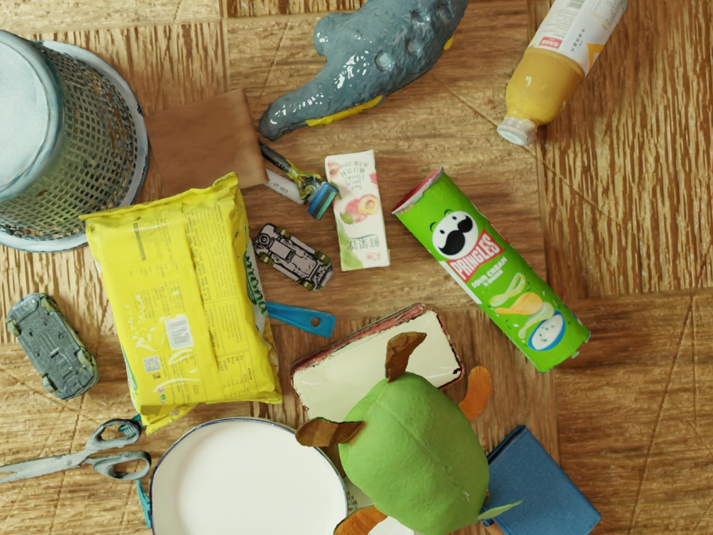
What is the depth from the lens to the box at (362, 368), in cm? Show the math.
Opposite edges: (298, 397), (449, 336)
Physical size across the line of sight ≈ 17.0 cm
Size in pixels = √((449 − 298)² + (397 − 336)²) = 163 px
Focal length ≈ 720 px
Distance from the camera = focal length × physical size / size in pixels = 720 × 17.0 / 163 = 75.1 cm
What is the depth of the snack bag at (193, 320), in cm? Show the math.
Opposite edges: (164, 197), (221, 403)
Physical size across the line of sight ≈ 21.1 cm
Size in pixels = √((221 − 164)² + (403 − 197)²) = 214 px
Distance from the camera = focal length × physical size / size in pixels = 720 × 21.1 / 214 = 71.0 cm
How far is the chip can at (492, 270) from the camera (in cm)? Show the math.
Opposite edges: (416, 186), (572, 357)
Physical size across the line of sight ≈ 24.3 cm
Size in pixels = √((572 − 416)² + (357 − 186)²) = 231 px
Distance from the camera = focal length × physical size / size in pixels = 720 × 24.3 / 231 = 75.7 cm
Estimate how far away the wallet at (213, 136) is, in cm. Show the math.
Opposite edges: (152, 163), (257, 135)
Physical size across the line of sight ≈ 11.4 cm
Size in pixels = √((257 − 152)² + (163 − 135)²) = 109 px
Distance from the camera = focal length × physical size / size in pixels = 720 × 11.4 / 109 = 75.3 cm
